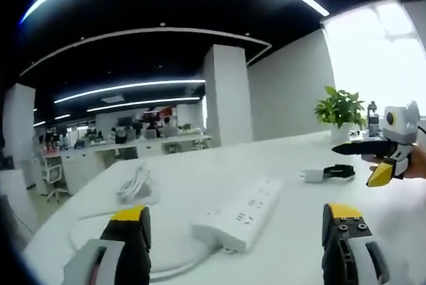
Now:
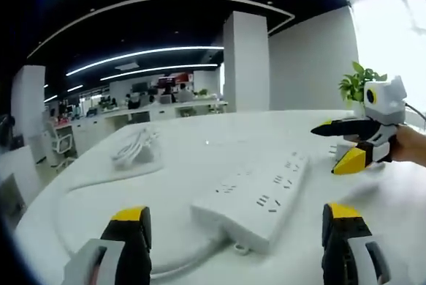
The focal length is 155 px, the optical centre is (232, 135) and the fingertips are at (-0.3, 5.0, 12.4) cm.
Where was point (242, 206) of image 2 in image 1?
[227, 221]
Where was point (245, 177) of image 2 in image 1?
[229, 203]
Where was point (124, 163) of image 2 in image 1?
[127, 198]
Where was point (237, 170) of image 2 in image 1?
[222, 198]
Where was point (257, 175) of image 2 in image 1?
[238, 200]
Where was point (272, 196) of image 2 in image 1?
[249, 214]
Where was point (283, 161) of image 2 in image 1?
[257, 188]
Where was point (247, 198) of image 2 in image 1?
[232, 216]
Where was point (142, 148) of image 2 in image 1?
[141, 185]
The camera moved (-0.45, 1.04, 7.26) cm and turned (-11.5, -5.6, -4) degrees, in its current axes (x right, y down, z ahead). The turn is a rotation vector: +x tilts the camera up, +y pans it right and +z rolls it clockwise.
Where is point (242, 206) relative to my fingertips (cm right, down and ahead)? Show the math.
Match in image 1: (227, 221)
Lens distortion: too large to triangulate
Estimated depth ≈ 13.5 cm
Right of the camera ≈ 0.9 cm
Down from the camera ≈ 6.6 cm
From the fingertips = (right, down, depth) − fingertips = (0.9, 6.6, 13.5) − (-0.3, 5.0, 12.4) = (1.2, 1.6, 1.1) cm
Between the fingers? maybe
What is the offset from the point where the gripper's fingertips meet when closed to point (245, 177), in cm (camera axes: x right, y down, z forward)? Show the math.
Match in image 1: (229, 203)
Lens distortion: small
With the camera's turn undone = (229, 203) rotated by (11.5, 5.6, 4) degrees = (241, 169)
Parallax in y = 169 − 177 = -8 px, too small to triangulate
Estimated depth ≈ 18.8 cm
Right of the camera = (x − centre x) × depth / focal length = (245 − 232) × 18.8 / 155 = 1.6 cm
Down from the camera = (y − centre y) × depth / focal length = (177 − 135) × 18.8 / 155 = 5.1 cm
From the fingertips = (right, down, depth) − fingertips = (1.6, 5.1, 18.8) − (-0.3, 5.0, 12.4) = (1.9, 0.1, 6.4) cm
Between the fingers? no
